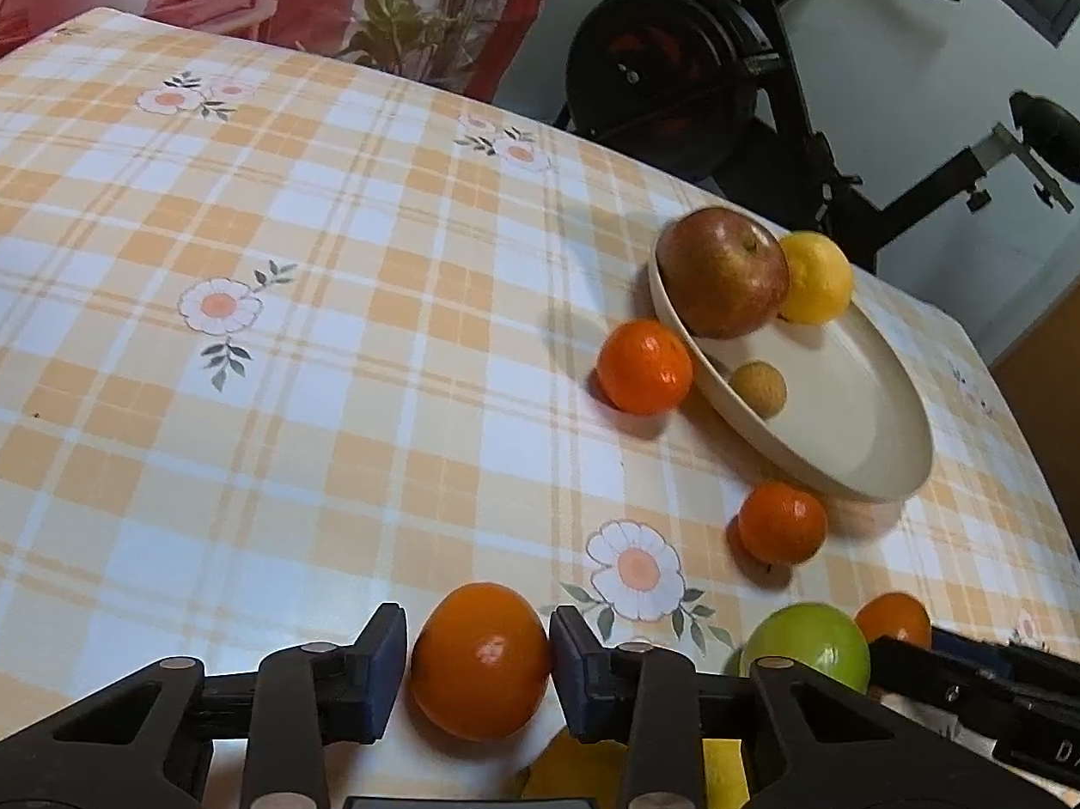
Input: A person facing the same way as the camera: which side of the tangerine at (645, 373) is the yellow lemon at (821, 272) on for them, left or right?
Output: right
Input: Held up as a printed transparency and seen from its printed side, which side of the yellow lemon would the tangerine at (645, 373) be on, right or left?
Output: left
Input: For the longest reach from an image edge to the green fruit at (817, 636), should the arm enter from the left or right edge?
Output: left
